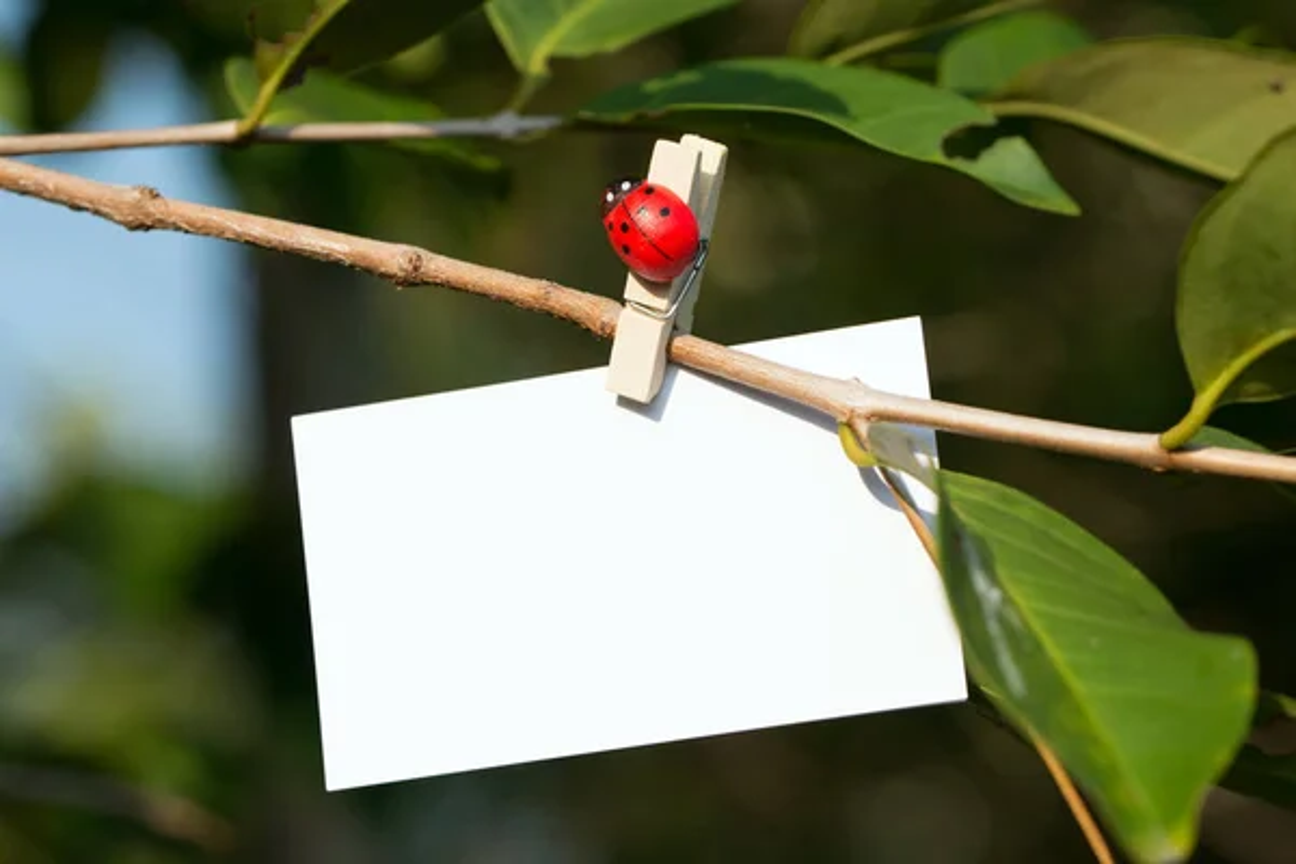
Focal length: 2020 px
est. distance the wooden clothespin @ column 655, row 299 to the green leaf @ column 837, row 111 = 56 mm
pixel column 1130, row 700 or the green leaf @ column 837, row 111 in front = pixel column 1130, row 700
the red ladybug z distance from camera = 261 mm
